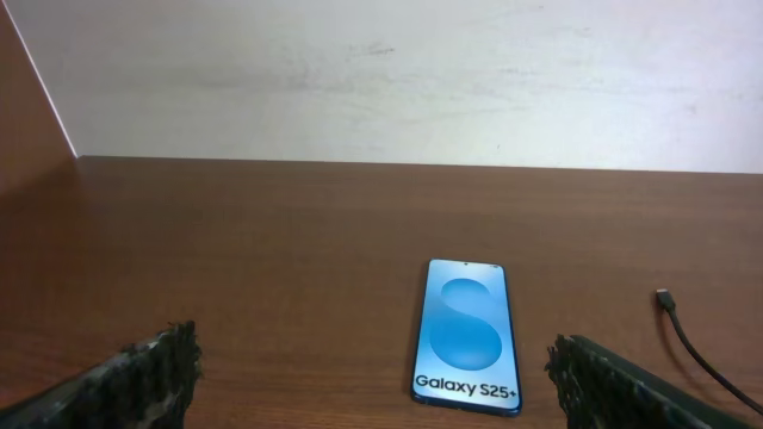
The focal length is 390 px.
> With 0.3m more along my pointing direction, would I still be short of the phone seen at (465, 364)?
no
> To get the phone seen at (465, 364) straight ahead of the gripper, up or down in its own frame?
down
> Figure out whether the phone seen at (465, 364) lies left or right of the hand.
right
